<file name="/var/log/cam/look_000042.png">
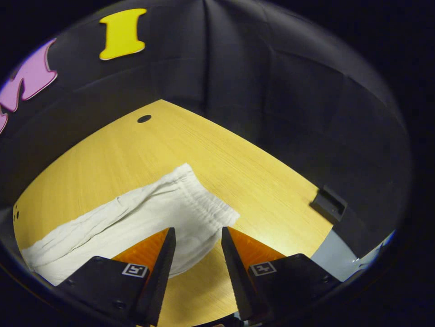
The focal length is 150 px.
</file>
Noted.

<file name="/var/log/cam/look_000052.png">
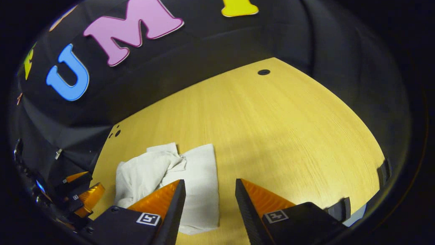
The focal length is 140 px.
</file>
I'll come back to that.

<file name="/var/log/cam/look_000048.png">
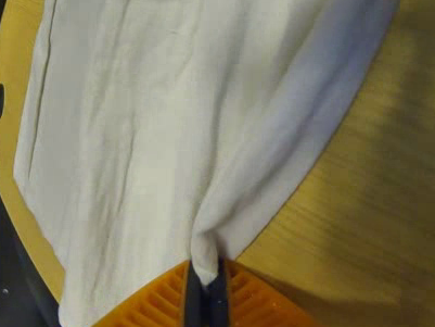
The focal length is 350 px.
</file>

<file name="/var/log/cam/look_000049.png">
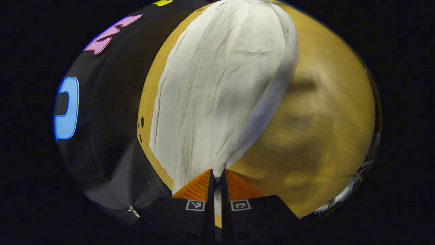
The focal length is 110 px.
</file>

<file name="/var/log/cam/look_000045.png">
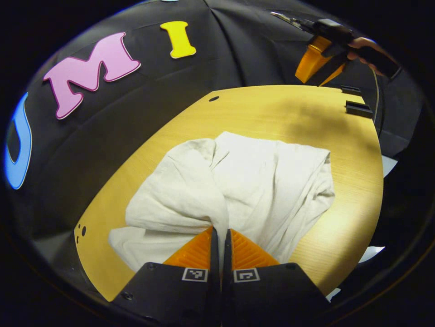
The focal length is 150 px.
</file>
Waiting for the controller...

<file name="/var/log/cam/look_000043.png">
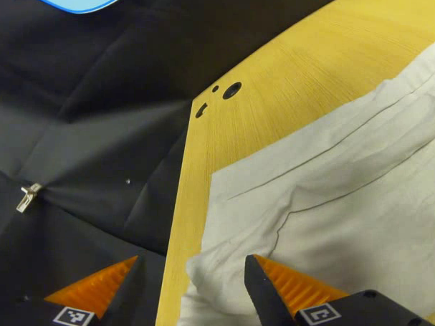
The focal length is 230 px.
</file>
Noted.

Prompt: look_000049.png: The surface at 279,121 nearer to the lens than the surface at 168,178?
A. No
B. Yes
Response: B

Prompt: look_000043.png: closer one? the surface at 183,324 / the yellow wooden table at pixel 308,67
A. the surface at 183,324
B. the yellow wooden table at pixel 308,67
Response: A

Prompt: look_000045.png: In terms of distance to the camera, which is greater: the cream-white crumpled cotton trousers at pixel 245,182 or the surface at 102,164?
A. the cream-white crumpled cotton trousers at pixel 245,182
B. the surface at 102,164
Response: B

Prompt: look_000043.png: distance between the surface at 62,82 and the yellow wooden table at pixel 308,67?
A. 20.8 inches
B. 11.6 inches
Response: A

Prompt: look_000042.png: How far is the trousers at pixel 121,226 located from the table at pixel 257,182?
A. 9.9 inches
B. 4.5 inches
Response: A

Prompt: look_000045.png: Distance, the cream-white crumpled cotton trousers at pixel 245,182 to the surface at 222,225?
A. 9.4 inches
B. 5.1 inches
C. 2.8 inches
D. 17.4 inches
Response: C

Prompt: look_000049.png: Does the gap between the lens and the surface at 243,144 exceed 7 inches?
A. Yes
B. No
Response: B

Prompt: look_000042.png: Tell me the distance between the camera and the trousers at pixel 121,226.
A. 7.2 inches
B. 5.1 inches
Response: A

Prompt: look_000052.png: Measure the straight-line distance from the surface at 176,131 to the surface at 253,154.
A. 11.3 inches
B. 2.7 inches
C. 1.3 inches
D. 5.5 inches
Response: A

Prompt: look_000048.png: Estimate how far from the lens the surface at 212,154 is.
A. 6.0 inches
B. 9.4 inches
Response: A

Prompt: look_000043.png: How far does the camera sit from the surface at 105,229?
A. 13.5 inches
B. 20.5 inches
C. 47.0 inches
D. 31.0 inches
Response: B

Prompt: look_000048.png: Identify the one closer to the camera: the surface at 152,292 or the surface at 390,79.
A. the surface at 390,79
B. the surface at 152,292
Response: A

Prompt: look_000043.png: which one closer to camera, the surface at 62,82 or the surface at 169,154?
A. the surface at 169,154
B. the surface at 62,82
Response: B

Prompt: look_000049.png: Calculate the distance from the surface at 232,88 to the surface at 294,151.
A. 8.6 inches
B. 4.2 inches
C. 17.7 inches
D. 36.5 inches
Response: B

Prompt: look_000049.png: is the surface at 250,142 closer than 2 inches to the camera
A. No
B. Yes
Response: A

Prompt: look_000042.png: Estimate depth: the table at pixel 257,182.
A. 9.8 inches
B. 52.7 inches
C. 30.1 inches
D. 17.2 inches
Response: A

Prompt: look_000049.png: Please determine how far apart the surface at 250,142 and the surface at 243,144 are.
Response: 0.3 inches

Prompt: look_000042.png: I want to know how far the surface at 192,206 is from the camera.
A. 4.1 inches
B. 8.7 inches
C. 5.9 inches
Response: B

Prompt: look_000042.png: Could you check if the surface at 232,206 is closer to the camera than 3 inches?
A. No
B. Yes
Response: A

